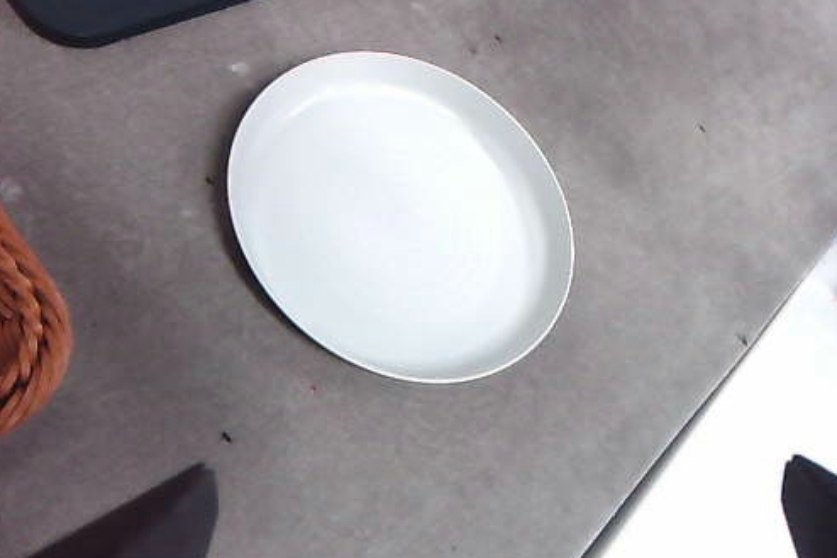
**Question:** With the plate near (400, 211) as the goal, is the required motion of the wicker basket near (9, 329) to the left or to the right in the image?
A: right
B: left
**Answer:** A

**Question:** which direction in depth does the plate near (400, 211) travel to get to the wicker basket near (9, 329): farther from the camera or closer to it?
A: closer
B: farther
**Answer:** A

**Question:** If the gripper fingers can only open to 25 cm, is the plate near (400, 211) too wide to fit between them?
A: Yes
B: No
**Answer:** B

